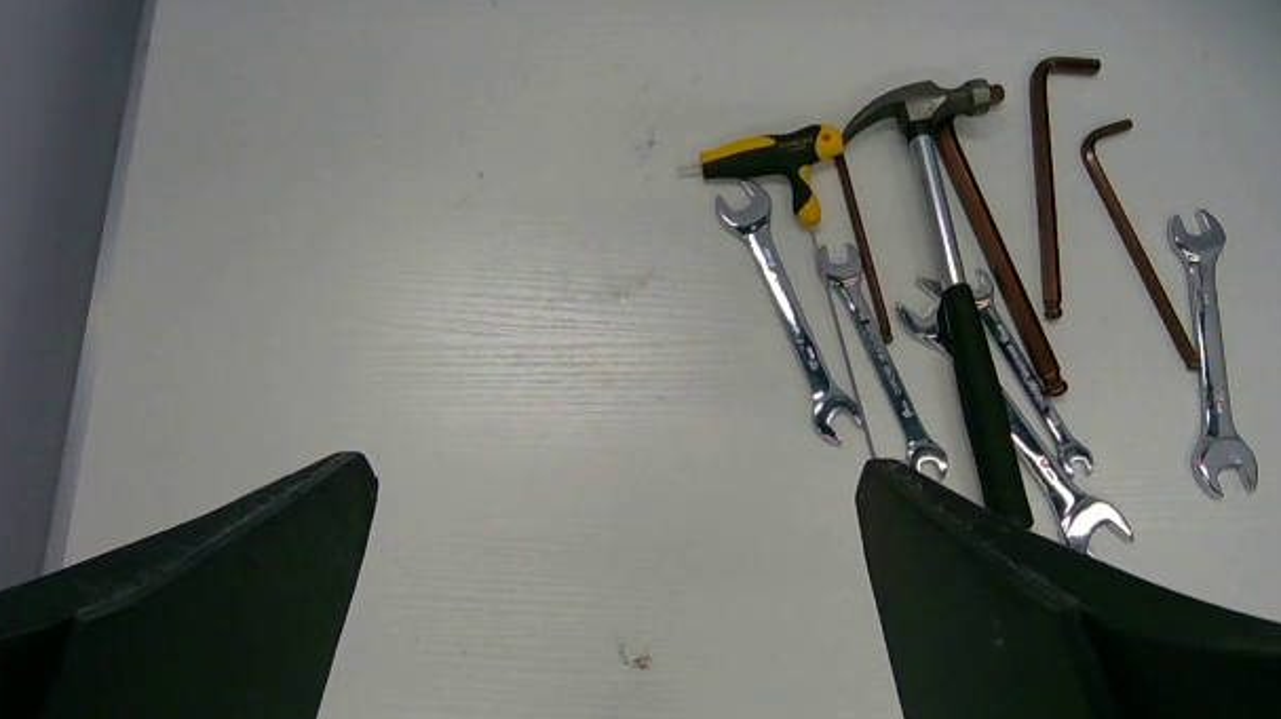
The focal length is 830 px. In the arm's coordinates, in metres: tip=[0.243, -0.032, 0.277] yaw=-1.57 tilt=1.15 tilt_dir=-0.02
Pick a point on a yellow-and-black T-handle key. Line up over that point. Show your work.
Yellow-and-black T-handle key: at (790, 154)
Spot straight below the gripper: (613, 554)
Offset right in the image ≈ 0.091 m
Offset up in the image ≈ 0.209 m
Image right, in the arm's axes = (cos(yaw), sin(yaw)) = (cos(-1.57), sin(-1.57)) = (0.001, -1.000)
Image up, in the arm's axes = (-sin(yaw), cos(yaw)) = (1.000, 0.001)
Move = offset right × image right + offset up × image up = 0.091 × (0.001, -1.000) + 0.209 × (1.000, 0.001) = (0.209, -0.091) m
Target = tip + move = (0.243, -0.032) + (0.209, -0.091) = (0.452, -0.123) m
Length of the move = √(0.209² + (-0.091)²) = 0.228 m
Lined up already (within 0.02 m)? 0.228 ≥ 0.02, so no
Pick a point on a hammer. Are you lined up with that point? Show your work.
Hammer: at (921, 108)
Spot straight below the gripper: (613, 554)
Offset right in the image ≈ 0.161 m
Offset up in the image ≈ 0.234 m
Image right, in the arm's axes = (cos(yaw), sin(yaw)) = (cos(-1.57), sin(-1.57)) = (0.001, -1.000)
Image up, in the arm's axes = (-sin(yaw), cos(yaw)) = (1.000, 0.001)
Move = offset right × image right + offset up × image up = 0.161 × (0.001, -1.000) + 0.234 × (1.000, 0.001) = (0.234, -0.161) m
Target = tip + move = (0.243, -0.032) + (0.234, -0.161) = (0.477, -0.193) m
Length of the move = √(0.234² + (-0.161)²) = 0.284 m
Lined up (within 0.02 m)? 0.284 ≥ 0.02, so no
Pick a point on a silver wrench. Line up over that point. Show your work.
Silver wrench: at (748, 220)
Spot straight below the gripper: (613, 554)
Offset right in the image ≈ 0.070 m
Offset up in the image ≈ 0.176 m
Image right, in the arm's axes = (cos(yaw), sin(yaw)) = (cos(-1.57), sin(-1.57)) = (0.001, -1.000)
Image up, in the arm's axes = (-sin(yaw), cos(yaw)) = (1.000, 0.001)
Move = offset right × image right + offset up × image up = 0.070 × (0.001, -1.000) + 0.176 × (1.000, 0.001) = (0.176, -0.070) m
Target = tip + move = (0.243, -0.032) + (0.176, -0.070) = (0.419, -0.102) m
Length of the move = √(0.176² + (-0.070)²) = 0.189 m
Lined up already (within 0.02 m)? 0.189 ≥ 0.02, so no
